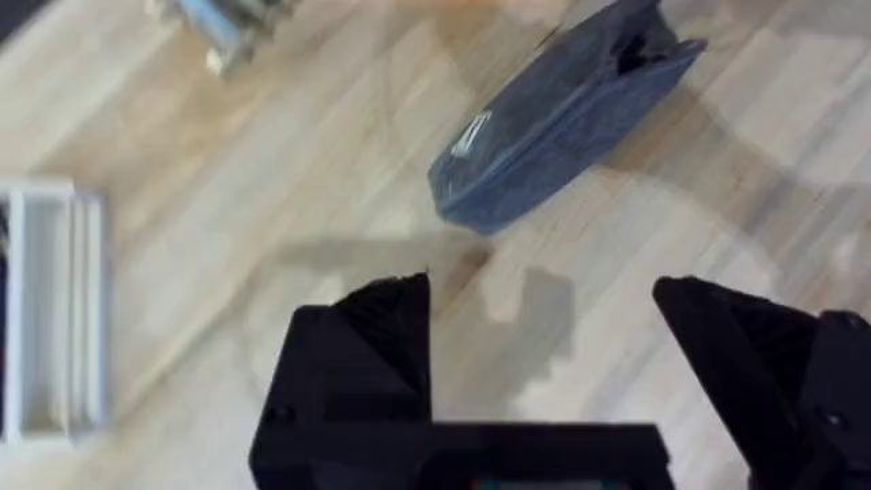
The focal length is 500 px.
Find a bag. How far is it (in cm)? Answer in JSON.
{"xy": [553, 123], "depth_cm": 32.9}
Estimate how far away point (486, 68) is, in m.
0.426
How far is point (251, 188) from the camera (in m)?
0.406
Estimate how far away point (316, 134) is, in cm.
41.3
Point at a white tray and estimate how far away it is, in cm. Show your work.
Position in the image: (49, 313)
Edges: (55, 178), (55, 433)
Size in the image = 433 − 178 = 255 px
Actual size ≈ 18.2 cm
Depth = focal length × actual size ÷ size in the image = 500 × 18.2 ÷ 255 = 35.7 cm
